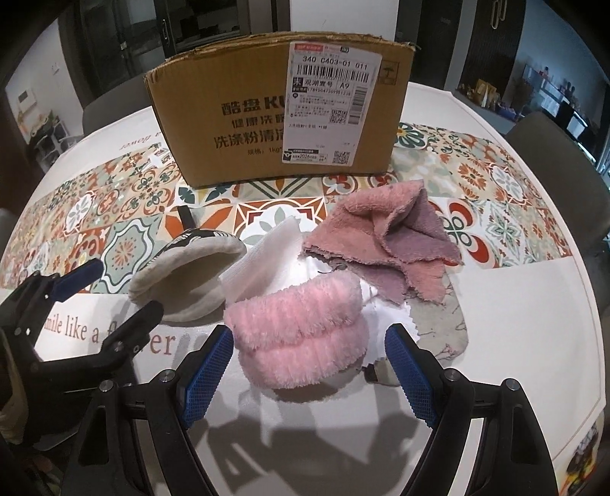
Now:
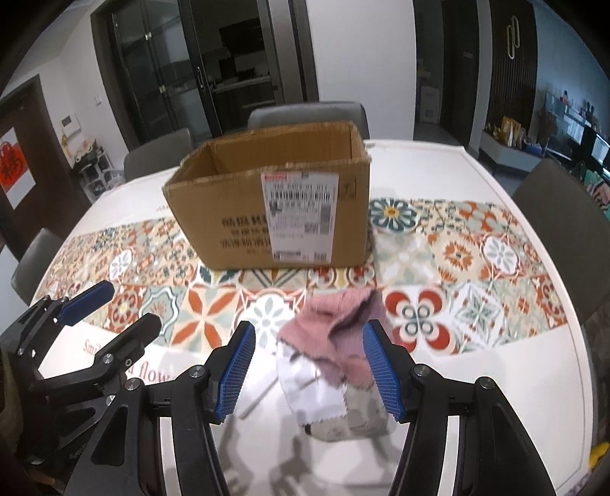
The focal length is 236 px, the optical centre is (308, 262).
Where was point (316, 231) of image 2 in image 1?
[343, 122]
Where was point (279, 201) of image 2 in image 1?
[306, 78]
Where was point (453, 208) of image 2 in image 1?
[455, 136]
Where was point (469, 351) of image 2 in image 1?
[506, 266]
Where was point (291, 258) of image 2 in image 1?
[305, 160]
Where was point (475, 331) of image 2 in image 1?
[507, 247]
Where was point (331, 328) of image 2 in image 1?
[388, 224]
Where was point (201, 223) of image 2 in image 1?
[192, 114]
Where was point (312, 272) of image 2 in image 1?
[327, 179]
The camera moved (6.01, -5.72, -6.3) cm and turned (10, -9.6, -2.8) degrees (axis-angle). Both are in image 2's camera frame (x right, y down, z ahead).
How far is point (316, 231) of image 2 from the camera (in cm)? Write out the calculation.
Match in image 1: (343, 122)
Lens distortion: too large to triangulate
Estimated depth ≈ 25.7 cm
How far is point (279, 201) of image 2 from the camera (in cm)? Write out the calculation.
Match in image 1: (306, 78)
Lens distortion: too large to triangulate
Estimated depth ≈ 22.9 cm
